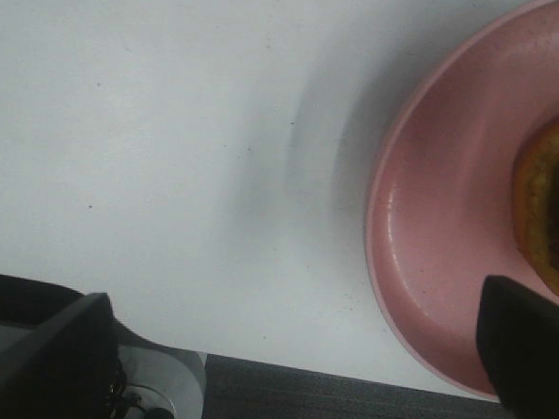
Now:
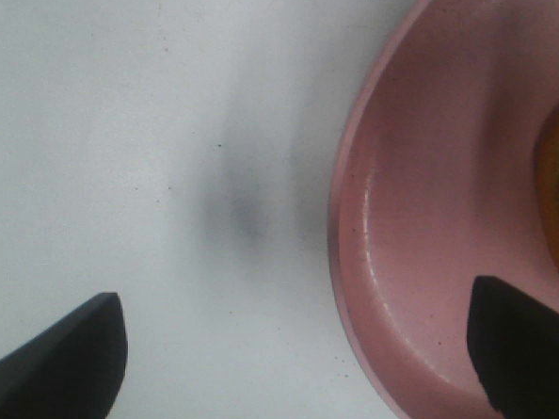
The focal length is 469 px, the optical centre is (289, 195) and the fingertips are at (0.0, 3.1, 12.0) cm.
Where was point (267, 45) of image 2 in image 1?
[341, 56]
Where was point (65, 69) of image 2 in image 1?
[191, 49]
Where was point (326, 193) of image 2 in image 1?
[366, 172]
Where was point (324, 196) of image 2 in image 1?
[362, 172]
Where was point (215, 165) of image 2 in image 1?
[285, 136]
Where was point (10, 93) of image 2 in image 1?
[145, 61]
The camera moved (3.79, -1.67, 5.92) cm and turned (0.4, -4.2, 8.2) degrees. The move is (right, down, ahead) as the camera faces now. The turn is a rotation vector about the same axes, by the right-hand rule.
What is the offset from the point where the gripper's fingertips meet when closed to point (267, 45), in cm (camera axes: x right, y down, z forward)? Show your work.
In image 1: (341, 56)
Lens distortion: small
Without the rotation = (341, 56) rotated by (-0.4, 4.2, -8.2) degrees = (355, 50)
Parallax in x = 355 - 267 = 88 px
Pixels from centre = 355 - 289 = 66 px
Depth = (focal length · move right - pixels from centre · move ahead) / parallax = (469 · 3.79 - 66 · 5.92) / 88 = (1777.51 - 390.72) / 88 = 1386.79 / 88 = 15.8 cm
Right of the camera = (x - centre x) · depth / focal length = (267 - 289) · 15.8 / 469 = -0.7 cm
Down from the camera = (y - centre y) · depth / focal length = (45 - 195) · 15.8 / 469 = -5.1 cm
Offset = (right, down, depth) - fingertips = (-0.7, -5.1, 15.8) - (0.0, 3.1, 12.0) = (-0.7, -8.2, 3.8) cm
Between the fingers? no
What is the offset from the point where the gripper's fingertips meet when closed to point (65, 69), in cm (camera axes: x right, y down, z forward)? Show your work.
In image 1: (191, 49)
Lens distortion: small
Without the rotation = (191, 49) rotated by (-0.4, 4.2, -8.2) degrees = (207, 67)
Parallax in x = 207 - 65 = 142 px
Pixels from centre = 207 - 289 = -82 px
Depth = (focal length · move right - pixels from centre · move ahead) / parallax = (469 · 3.79 - (-82) · 5.92) / 142 = (1777.51 - (-485.44)) / 142 = 2262.95 / 142 = 15.9 cm
Right of the camera = (x - centre x) · depth / focal length = (65 - 289) · 15.9 / 469 = -7.6 cm
Down from the camera = (y - centre y) · depth / focal length = (69 - 195) · 15.9 / 469 = -4.3 cm
Offset = (right, down, depth) - fingertips = (-7.6, -4.3, 15.9) - (0.0, 3.1, 12.0) = (-7.6, -7.4, 3.9) cm
Between the fingers? no
